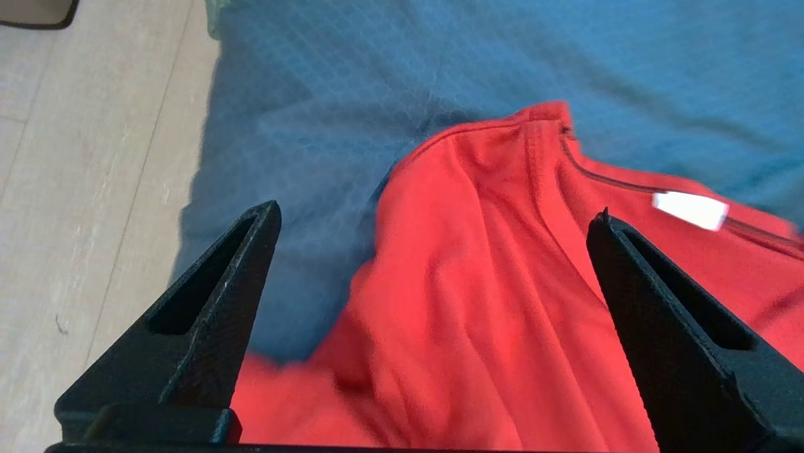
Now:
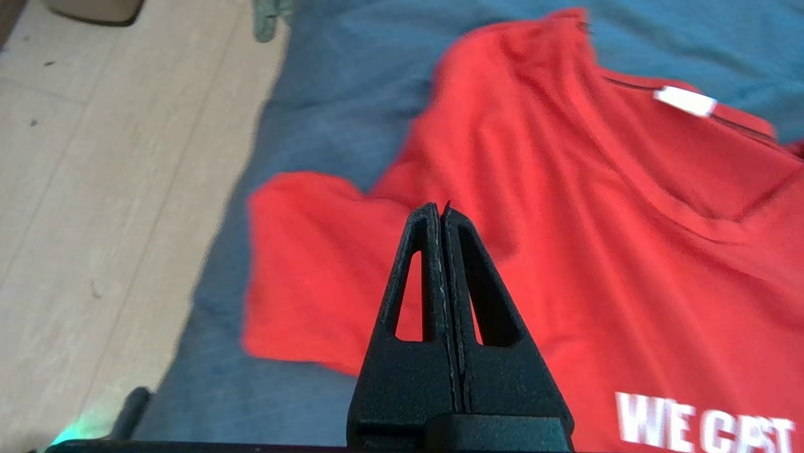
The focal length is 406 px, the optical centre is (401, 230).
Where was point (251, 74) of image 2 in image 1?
[209, 76]
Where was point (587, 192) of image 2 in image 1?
[571, 336]
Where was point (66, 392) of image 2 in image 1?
[41, 434]
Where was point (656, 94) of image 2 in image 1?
[656, 199]
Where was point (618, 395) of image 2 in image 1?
out of view
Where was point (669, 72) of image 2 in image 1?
[670, 153]
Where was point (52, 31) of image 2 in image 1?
out of view
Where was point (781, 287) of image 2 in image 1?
hidden
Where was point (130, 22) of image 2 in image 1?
[66, 24]
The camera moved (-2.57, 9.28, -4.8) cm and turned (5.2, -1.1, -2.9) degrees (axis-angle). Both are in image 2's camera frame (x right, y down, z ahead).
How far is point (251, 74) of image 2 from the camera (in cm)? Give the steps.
Same point in image 1: (209, 76)
Lens distortion: small
Corrected for the turn = (209, 76) rotated by (-5.2, 1.1, 2.9) degrees = (231, 109)
Shift in y = 109 − 74 = 35 px
Pixels from centre = 109 − 230 = -121 px
Depth = (focal length × move down − pixels from centre × move ahead) / shift = (406 × 9.28 − (-121) × (-4.8)) / 35 = (3767.68 − 580.8) / 35 = 3186.88 / 35 = 91.1 cm
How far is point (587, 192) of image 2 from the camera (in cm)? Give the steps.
Same point in image 1: (571, 336)
Lens distortion: small
Corrected for the turn = (571, 336) rotated by (-5.2, 1.1, 2.9) degrees = (579, 387)
Shift in y = 387 − 192 = 195 px
Pixels from centre = 387 − 230 = 157 px
Depth = (focal length × move down − pixels from centre × move ahead) / shift = (406 × 9.28 − 157 × (-4.8)) / 195 = (3767.68 − (-753.6)) / 195 = 4521.28 / 195 = 23.2 cm
